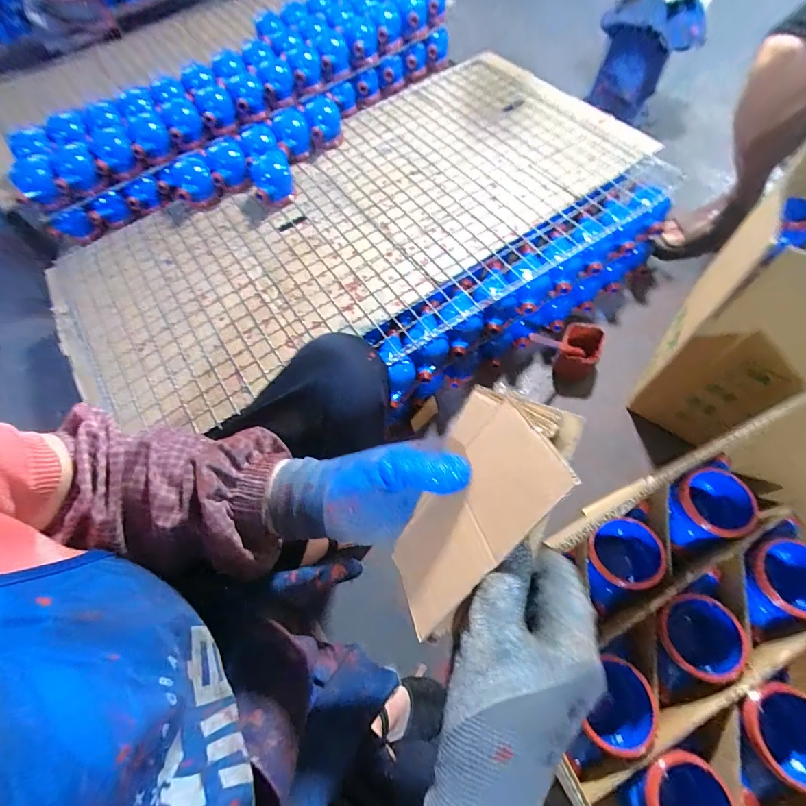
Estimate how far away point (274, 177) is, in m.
0.80
